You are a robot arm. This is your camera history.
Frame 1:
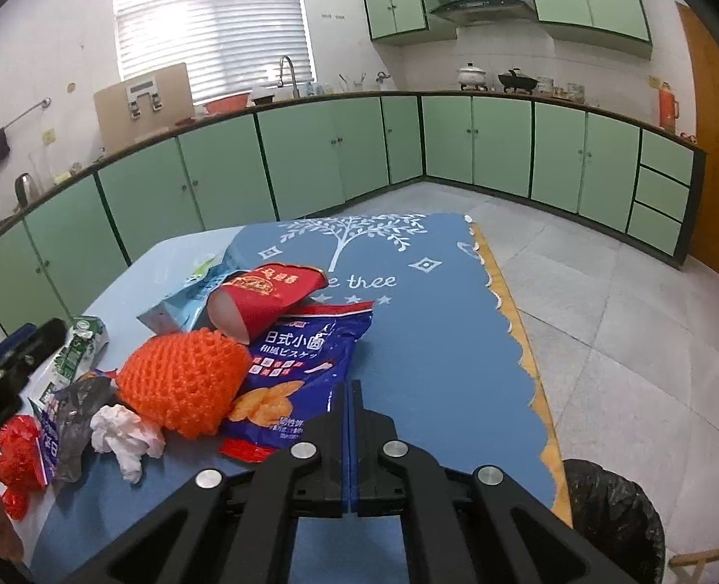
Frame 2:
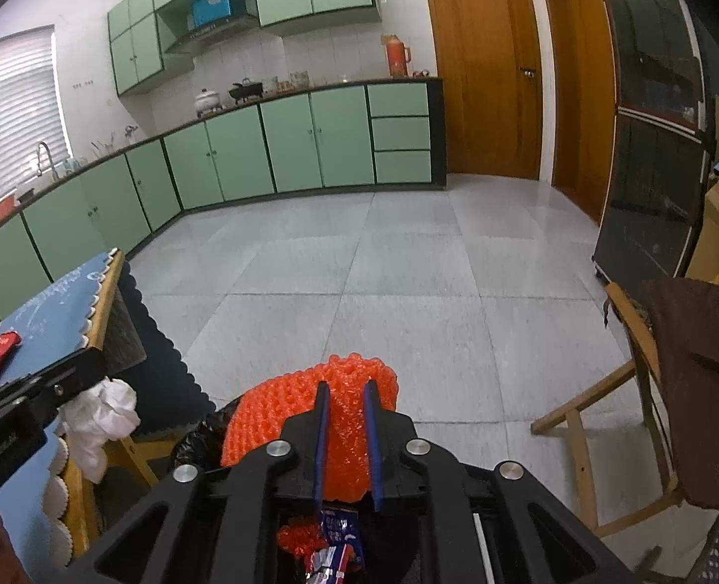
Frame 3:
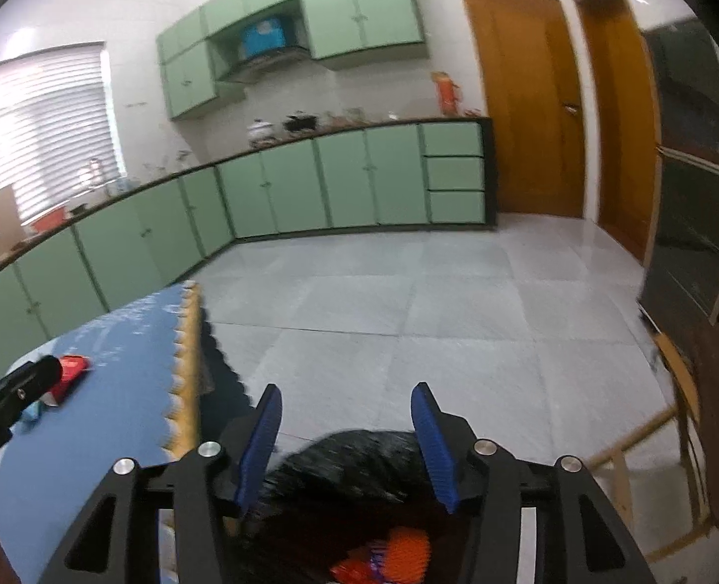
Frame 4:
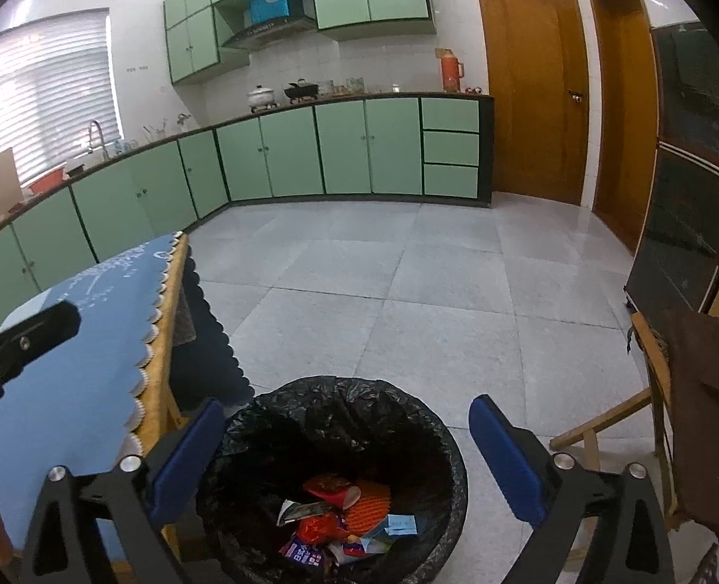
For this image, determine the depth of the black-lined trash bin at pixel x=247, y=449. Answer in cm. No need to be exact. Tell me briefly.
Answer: That's 39cm.
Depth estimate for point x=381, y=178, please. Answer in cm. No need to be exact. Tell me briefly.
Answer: Looks like 209cm.
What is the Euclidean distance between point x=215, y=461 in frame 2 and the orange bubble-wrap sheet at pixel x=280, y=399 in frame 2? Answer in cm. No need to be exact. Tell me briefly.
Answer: Roughly 32cm.
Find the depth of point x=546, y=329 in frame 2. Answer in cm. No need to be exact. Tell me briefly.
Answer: Looks like 87cm.
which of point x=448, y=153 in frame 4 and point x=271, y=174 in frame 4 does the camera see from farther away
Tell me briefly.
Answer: Looks like point x=271, y=174 in frame 4.
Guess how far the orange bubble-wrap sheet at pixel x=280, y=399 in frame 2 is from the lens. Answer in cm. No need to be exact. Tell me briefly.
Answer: It's 13cm away.
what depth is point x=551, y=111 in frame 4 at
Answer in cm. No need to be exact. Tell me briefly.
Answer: I'd say 182cm.
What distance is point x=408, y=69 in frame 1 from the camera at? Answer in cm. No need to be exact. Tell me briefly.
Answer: Roughly 251cm from the viewpoint.
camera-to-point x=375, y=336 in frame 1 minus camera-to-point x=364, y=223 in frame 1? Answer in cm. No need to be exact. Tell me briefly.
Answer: Around -18cm, I think.
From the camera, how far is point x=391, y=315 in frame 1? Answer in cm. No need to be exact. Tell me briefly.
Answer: Its depth is about 25cm.
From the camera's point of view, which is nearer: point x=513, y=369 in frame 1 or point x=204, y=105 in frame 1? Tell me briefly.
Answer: Pretty sure it's point x=513, y=369 in frame 1.
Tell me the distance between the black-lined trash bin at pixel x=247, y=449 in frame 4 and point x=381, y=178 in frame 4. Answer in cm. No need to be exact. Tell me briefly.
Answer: Estimated: 203cm.
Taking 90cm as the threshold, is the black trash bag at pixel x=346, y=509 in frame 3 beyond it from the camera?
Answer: no
